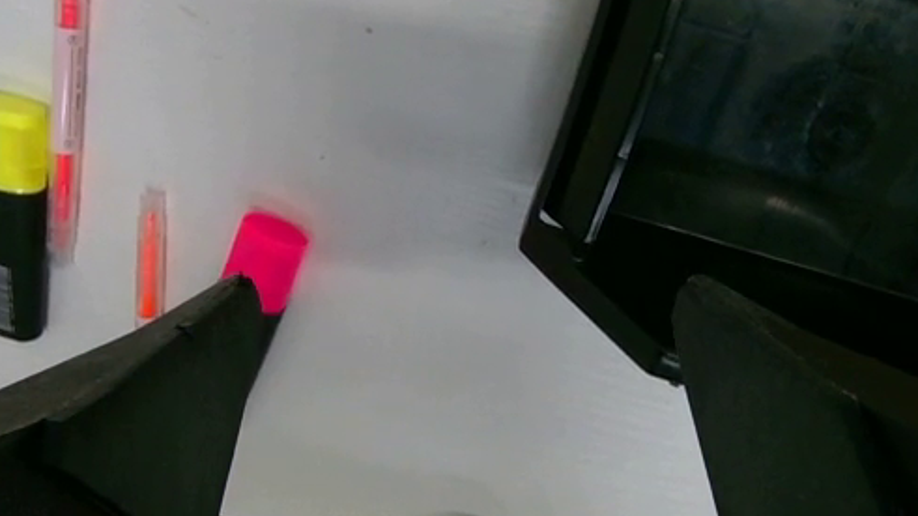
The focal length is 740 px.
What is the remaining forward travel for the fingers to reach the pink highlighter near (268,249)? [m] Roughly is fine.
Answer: Around 0.08 metres to go.
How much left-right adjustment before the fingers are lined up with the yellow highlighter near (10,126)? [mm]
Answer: From here, 166 millimetres to the left.
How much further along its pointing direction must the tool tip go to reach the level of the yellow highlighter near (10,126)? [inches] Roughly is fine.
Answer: Something like 4 inches.
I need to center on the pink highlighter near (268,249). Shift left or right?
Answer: I'm going with left.
